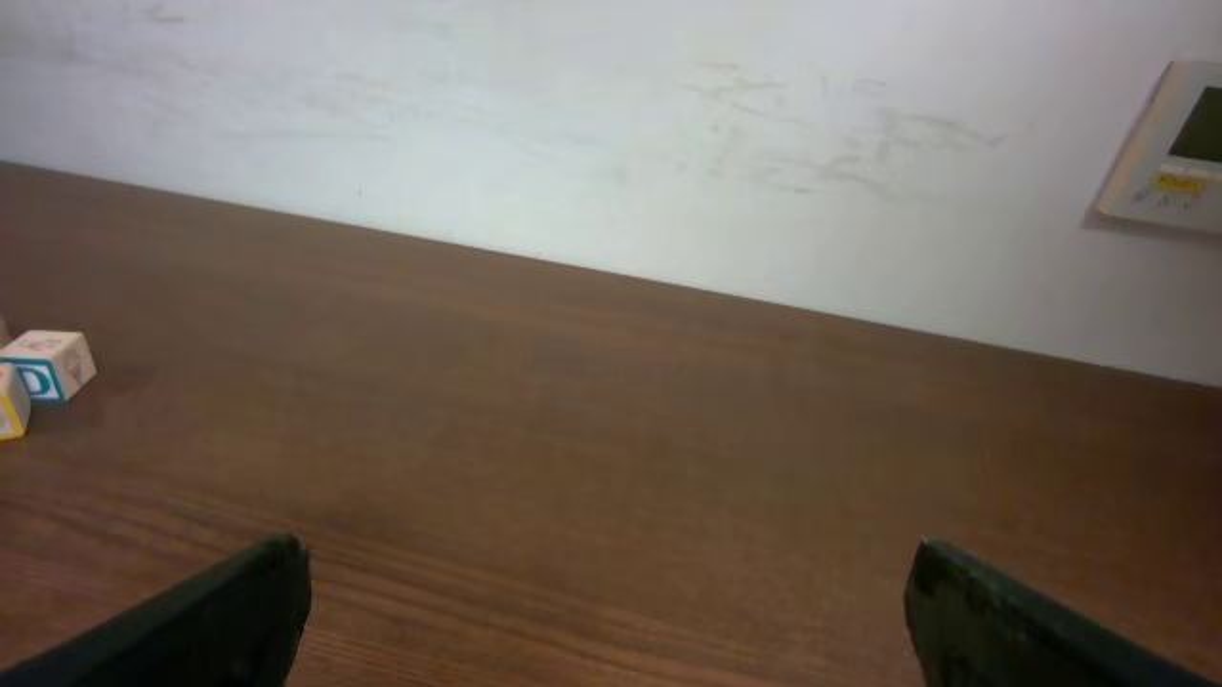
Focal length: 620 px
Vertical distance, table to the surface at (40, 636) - 0 centimetres
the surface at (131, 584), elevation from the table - 0 centimetres
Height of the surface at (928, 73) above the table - 23 centimetres
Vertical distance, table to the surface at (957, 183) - 15 centimetres
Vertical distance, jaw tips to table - 17 centimetres
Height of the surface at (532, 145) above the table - 11 centimetres
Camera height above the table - 25 centimetres
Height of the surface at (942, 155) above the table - 17 centimetres
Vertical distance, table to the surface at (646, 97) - 17 centimetres
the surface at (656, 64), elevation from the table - 20 centimetres
